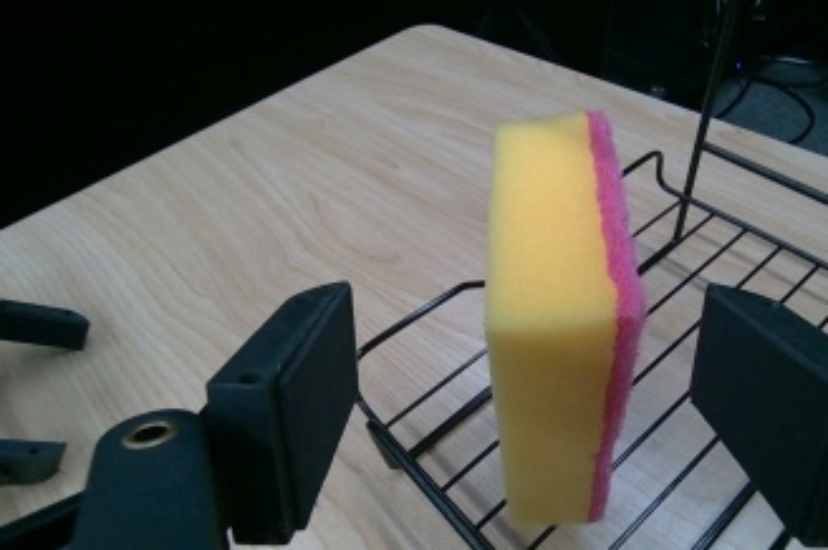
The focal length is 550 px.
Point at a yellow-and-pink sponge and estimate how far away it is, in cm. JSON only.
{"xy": [561, 316], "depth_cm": 9.8}
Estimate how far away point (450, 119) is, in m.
0.420
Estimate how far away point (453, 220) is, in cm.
34.1
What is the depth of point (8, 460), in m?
0.229
